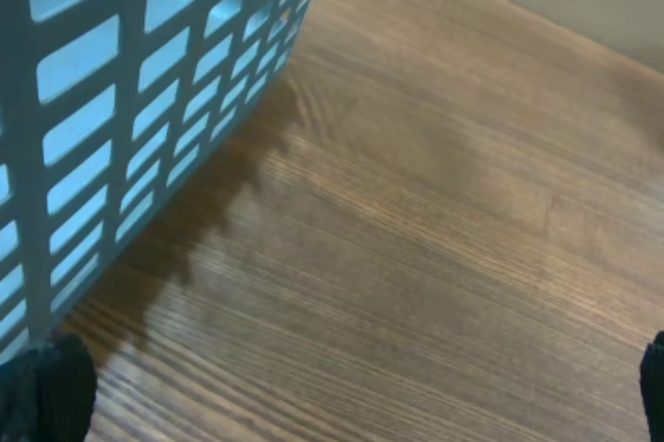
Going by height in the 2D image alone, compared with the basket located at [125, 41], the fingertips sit lower.
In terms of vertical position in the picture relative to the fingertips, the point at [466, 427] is further down.
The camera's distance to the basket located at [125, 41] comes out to 13.7 cm.
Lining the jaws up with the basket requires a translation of 6.2 cm left and 4.1 cm up.
